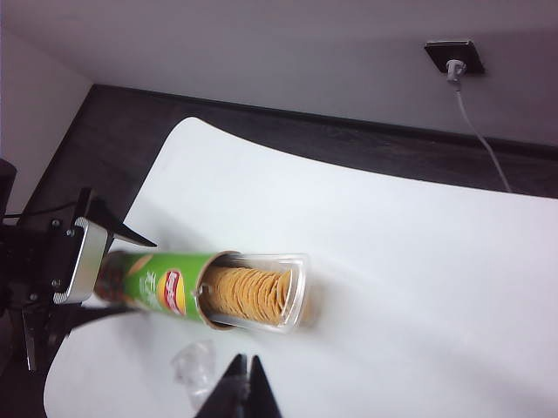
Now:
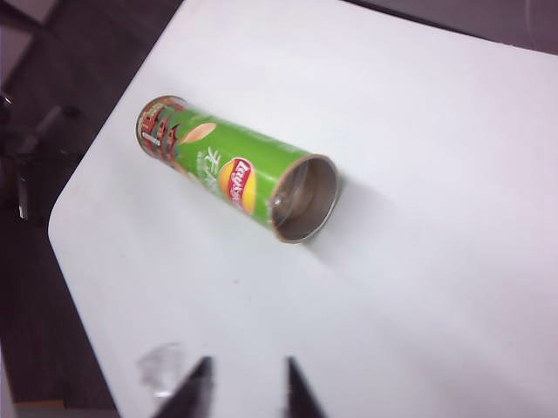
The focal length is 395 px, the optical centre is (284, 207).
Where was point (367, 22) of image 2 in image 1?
[303, 166]
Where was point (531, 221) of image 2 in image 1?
[473, 342]
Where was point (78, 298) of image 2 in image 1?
out of view
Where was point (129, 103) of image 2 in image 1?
hidden
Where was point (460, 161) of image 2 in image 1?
[400, 288]
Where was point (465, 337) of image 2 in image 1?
out of view
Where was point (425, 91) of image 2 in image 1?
[359, 223]
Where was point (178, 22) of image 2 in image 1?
[150, 179]
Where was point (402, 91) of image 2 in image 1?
[340, 225]
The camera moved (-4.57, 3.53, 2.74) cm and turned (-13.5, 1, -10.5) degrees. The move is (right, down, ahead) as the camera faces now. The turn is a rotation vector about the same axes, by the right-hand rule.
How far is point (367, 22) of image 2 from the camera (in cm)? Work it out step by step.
Same point in image 1: (303, 166)
Lens distortion: small
Without the rotation = (303, 166) rotated by (13.5, -1, 10.5) degrees = (313, 72)
Shift in x = 313 - 367 = -54 px
Pixels from centre = 313 - 284 = 29 px
Depth = (focal length · move right - pixels from centre · move ahead) / shift = (395 · (-4.57) - 29 · 2.74) / (-54) = (-1805.15 - 79.46) / (-54) = -1884.61 / (-54) = 34.9 cm
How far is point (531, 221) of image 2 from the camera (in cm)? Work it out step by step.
Same point in image 1: (473, 342)
Lens distortion: small
Without the rotation = (473, 342) rotated by (13.5, -1, 10.5) degrees = (436, 273)
Shift in x = 436 - 531 = -95 px
Pixels from centre = 436 - 284 = 152 px
Depth = (focal length · move right - pixels from centre · move ahead) / shift = (395 · (-4.57) - 152 · 2.74) / (-95) = (-1805.15 - 416.48) / (-95) = -2221.63 / (-95) = 23.4 cm
